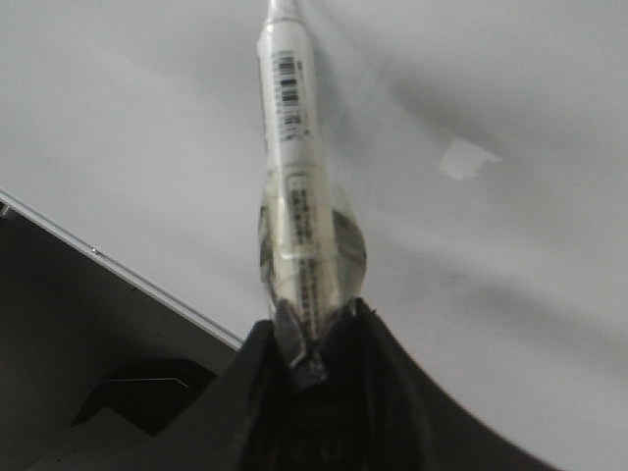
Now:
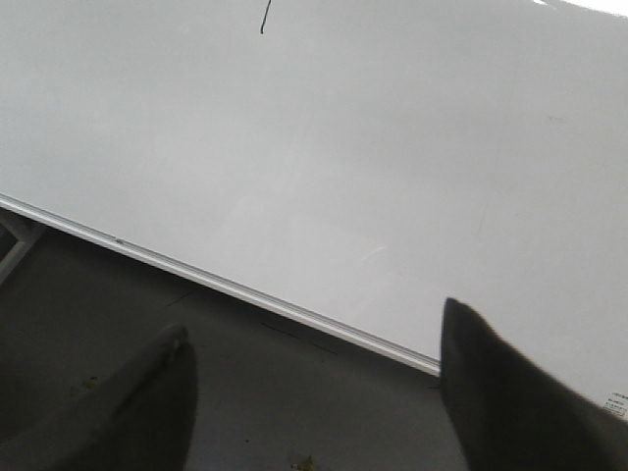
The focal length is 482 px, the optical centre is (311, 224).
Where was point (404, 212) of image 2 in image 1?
[582, 396]
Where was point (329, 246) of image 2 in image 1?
hidden
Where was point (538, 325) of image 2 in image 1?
out of view
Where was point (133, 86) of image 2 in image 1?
[43, 50]
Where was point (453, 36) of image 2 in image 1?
out of view
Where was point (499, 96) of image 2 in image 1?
out of view
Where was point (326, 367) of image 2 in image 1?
hidden
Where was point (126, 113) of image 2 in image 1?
[47, 93]
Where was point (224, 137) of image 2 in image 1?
[218, 173]
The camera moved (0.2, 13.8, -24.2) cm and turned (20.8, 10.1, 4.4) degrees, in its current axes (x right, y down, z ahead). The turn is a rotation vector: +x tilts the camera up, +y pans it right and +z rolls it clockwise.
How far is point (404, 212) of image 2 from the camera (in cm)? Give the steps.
In image 1: (582, 396)
Lens distortion: small
Without the rotation = (582, 396) rotated by (-20.8, -10.1, -4.4) degrees = (542, 582)
Parallax in y = 582 - 212 = 370 px
Pixels from centre = 582 - 224 = 358 px
Depth = (focal length × move down - pixels from centre × move ahead) / parallax = (482 × 13.8 - 358 × (-24.2)) / 370 = (6651.6 - (-8663.6)) / 370 = 15315.2 / 370 = 41.4 cm
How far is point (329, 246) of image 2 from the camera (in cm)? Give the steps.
In image 1: hidden, so can't triangulate
Estimated depth ≈ 45.4 cm
